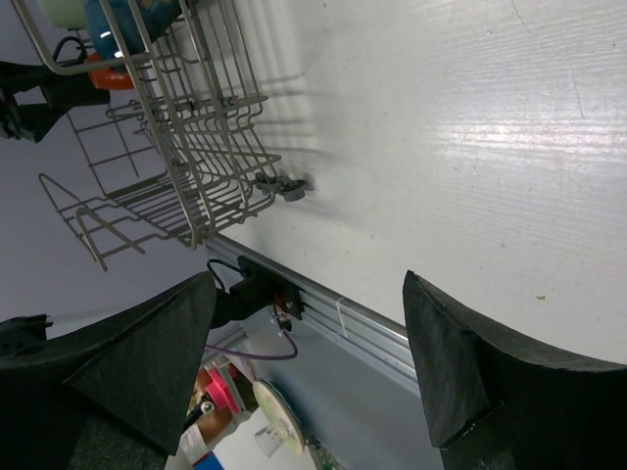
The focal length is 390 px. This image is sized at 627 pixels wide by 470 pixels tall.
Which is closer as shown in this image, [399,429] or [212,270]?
[399,429]

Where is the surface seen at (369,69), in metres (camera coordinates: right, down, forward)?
(0.040, -0.135, 0.316)

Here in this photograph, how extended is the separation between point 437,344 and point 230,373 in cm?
160.2

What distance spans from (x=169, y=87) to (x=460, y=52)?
0.533 metres

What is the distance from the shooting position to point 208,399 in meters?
1.583

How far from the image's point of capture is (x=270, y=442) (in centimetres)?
100.8

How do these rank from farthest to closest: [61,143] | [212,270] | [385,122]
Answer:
[212,270] → [61,143] → [385,122]

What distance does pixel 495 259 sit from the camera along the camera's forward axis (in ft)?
0.990

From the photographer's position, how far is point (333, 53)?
1.118 feet

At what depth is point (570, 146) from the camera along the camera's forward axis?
8.84 inches

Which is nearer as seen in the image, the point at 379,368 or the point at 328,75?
the point at 328,75

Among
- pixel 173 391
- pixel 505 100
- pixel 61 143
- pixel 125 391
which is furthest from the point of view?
pixel 61 143

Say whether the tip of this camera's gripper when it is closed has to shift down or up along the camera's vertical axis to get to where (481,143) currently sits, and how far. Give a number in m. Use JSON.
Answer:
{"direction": "up", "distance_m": 0.081}

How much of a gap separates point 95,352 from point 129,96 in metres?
0.772

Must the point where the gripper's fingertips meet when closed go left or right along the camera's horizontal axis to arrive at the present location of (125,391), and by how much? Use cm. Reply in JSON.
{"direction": "left", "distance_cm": 3.7}

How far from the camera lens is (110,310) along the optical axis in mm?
821

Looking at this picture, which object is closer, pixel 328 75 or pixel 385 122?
pixel 385 122

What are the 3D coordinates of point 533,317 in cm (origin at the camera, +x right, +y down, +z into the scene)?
(16.5, 6.6, 29.7)

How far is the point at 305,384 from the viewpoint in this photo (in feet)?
2.697

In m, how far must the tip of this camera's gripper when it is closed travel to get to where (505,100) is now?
0.185

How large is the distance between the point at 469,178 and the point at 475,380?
0.777 feet

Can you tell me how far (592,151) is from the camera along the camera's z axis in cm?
21.7

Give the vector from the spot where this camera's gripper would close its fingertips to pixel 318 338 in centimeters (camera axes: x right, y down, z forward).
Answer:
(0.2, 15.9, 49.9)

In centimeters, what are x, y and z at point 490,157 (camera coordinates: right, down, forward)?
(11.8, -5.3, 26.7)

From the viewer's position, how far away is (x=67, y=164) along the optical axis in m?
0.726

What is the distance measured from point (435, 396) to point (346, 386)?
0.587 metres

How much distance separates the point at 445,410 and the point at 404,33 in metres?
0.264
